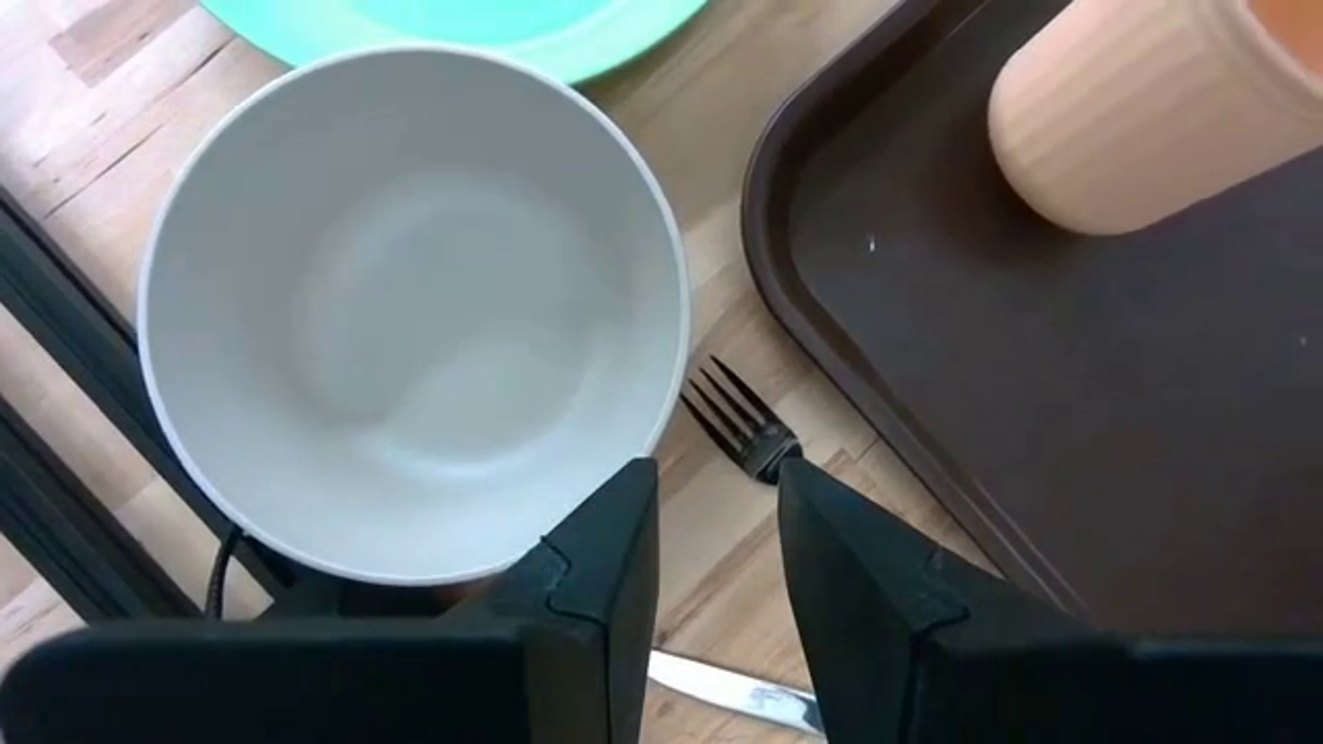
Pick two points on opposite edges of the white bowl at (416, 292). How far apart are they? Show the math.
Real span ≈ 16.8 cm
Edges: (196, 481), (620, 134)
Span in pixels = sqrt((620 - 196)^2 + (481 - 134)^2) = 548 px
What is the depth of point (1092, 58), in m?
0.206
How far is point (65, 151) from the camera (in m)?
0.262
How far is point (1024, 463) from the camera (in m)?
0.278
